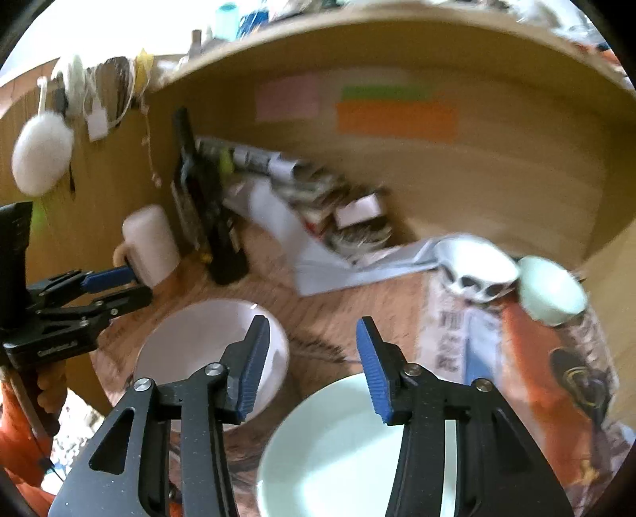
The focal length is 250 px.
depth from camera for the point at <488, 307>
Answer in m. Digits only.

0.280

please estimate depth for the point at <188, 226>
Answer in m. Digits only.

0.325

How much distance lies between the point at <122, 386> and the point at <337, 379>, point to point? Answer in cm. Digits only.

26.3

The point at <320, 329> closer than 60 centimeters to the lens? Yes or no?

yes

